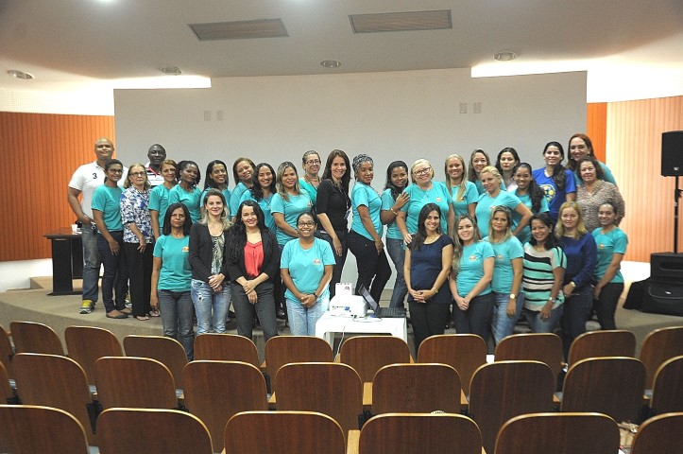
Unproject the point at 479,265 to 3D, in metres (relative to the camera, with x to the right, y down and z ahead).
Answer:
(1.00, 0.28, 4.19)

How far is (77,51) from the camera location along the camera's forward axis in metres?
6.45

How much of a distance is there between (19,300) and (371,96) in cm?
472

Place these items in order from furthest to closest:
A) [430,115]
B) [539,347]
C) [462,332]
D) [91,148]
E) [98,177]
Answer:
[91,148]
[430,115]
[98,177]
[462,332]
[539,347]

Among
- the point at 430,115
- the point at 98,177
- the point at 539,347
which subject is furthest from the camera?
the point at 430,115

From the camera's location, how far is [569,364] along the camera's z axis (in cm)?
327

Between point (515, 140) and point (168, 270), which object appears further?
point (515, 140)

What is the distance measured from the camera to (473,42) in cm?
611

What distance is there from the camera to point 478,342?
10.6ft

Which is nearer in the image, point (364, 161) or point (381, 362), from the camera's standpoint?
point (381, 362)

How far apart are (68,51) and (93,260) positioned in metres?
2.52

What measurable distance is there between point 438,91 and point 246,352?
4988 millimetres

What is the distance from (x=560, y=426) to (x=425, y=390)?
0.82 m

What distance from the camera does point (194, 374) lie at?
8.61ft

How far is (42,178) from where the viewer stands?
9.06 meters

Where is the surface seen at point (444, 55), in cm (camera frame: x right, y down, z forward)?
(118, -197, 661)

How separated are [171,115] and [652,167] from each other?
664 centimetres

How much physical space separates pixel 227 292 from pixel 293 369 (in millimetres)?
2039

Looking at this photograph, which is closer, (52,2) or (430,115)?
(52,2)

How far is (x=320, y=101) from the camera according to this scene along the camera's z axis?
295 inches

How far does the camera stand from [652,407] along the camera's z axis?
2711 millimetres

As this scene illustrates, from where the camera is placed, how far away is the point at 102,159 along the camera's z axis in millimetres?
5812

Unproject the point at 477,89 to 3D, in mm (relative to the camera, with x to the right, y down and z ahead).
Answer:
(1700, -1718, 7188)
